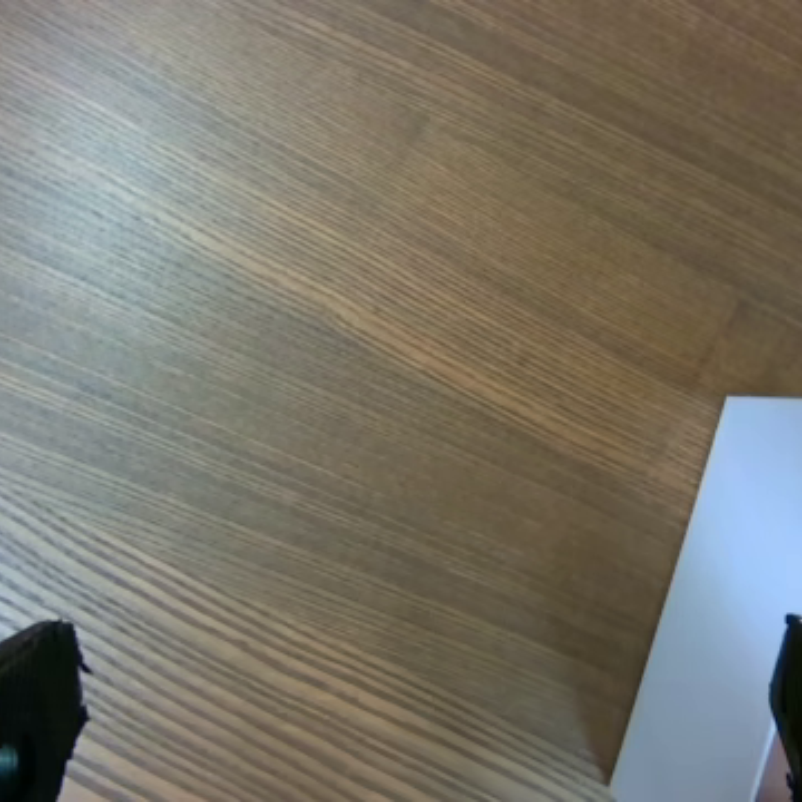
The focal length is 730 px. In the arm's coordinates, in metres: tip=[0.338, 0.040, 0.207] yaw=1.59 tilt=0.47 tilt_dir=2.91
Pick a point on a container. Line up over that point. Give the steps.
Container: at (725, 602)
Where the gripper would land: (365, 479)
Offset right in the image ≈ 0.140 m
Offset up in the image ≈ -0.045 m
Image right, in the arm's axes = (cos(yaw), sin(yaw)) = (cos(1.59), sin(1.59)) = (-0.019, 1.000)
Image up, in the arm's axes = (-sin(yaw), cos(yaw)) = (-1.000, -0.019)
Move = offset right × image right + offset up × image up = 0.140 × (-0.019, 1.000) + (-0.045) × (-1.000, -0.019) = (0.042, 0.141) m
Target = tip + move = (0.338, 0.040) + (0.042, 0.141) = (0.380, 0.181) m
Length of the move = √(0.042² + 0.141²) = 0.147 m
Lined up already (within 0.02 m)? 0.147 ≥ 0.02, so no
